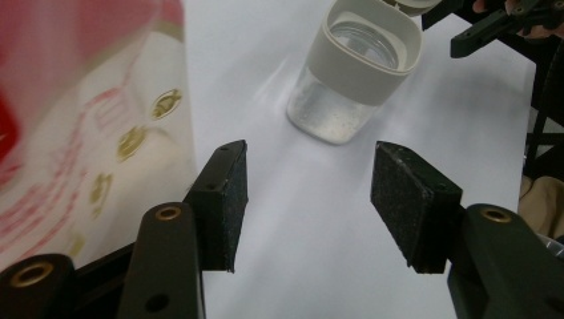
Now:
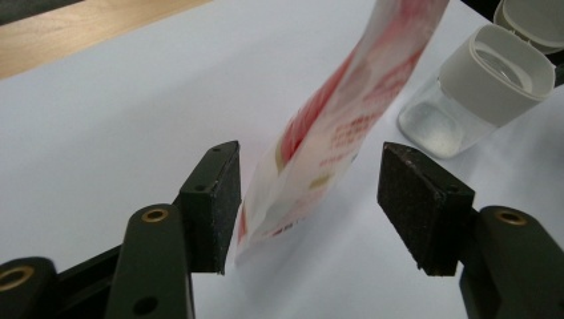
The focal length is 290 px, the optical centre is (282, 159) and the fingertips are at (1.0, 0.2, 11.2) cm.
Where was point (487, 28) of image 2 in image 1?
out of view
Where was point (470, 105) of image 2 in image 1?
[342, 90]
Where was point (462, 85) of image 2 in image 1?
[331, 72]
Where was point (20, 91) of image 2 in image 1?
out of view
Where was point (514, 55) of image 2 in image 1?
[384, 22]
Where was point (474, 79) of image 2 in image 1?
[340, 64]
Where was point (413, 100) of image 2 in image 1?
[296, 88]
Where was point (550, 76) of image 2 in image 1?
[418, 44]
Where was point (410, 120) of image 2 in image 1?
[298, 109]
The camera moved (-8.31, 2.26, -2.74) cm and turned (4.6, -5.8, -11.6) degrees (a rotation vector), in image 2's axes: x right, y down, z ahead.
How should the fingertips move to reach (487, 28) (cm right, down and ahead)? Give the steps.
In image 1: out of view, so can't triangulate
Depth ≈ 25.2 cm
Right of the camera ≈ 18.1 cm
Down from the camera ≈ -11.6 cm
From the fingertips = (right, down, depth) - fingertips = (18.1, -11.6, 25.2) - (1.0, 0.2, 11.2) = (17.1, -11.8, 14.0) cm
Between the fingers? no
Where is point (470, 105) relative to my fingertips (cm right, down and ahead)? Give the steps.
In image 1: (342, 90)
Lens distortion: small
With the camera's turn undone = (342, 90) rotated by (-4.6, 5.8, 11.6) degrees = (383, 129)
Parallax in x = 383 - 470 = -87 px
Pixels from centre = 383 - 282 = 101 px
Depth = (focal length × move right - pixels from centre × move ahead) / parallax = (290 × (-8.31) - 101 × (-2.74)) / (-87) = (-2409.9 - (-276.74)) / (-87) = -2133.16 / (-87) = 24.5 cm
Right of the camera ≈ 16.1 cm
Down from the camera ≈ -4.6 cm
From the fingertips = (right, down, depth) - fingertips = (16.1, -4.6, 24.5) - (1.0, 0.2, 11.2) = (15.1, -4.8, 13.3) cm
Between the fingers? no
